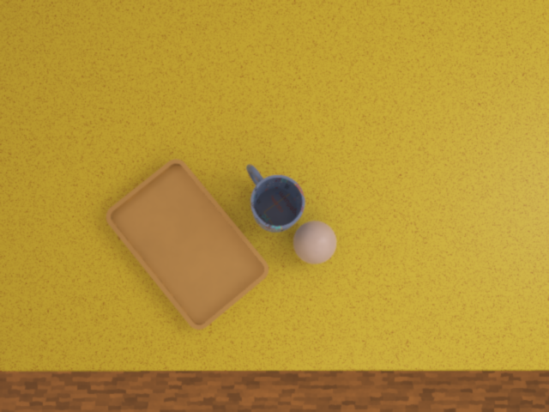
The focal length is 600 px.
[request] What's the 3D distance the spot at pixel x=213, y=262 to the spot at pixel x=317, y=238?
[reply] ~17.4 cm
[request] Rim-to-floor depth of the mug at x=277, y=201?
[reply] ~9.4 cm
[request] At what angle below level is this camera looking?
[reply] ~83 degrees
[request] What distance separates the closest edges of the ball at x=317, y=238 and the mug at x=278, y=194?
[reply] ~1.0 cm
